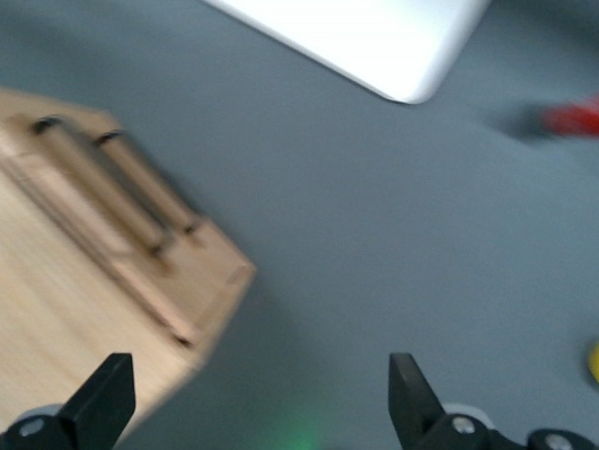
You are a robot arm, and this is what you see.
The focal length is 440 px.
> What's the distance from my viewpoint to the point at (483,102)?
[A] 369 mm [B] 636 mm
B
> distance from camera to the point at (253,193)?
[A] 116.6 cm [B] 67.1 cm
B
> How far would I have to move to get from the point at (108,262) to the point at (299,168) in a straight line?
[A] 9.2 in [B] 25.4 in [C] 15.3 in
C
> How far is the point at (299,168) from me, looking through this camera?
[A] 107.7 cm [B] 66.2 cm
B
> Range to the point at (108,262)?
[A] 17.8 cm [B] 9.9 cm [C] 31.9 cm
C
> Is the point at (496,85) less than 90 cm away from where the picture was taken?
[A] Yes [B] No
A
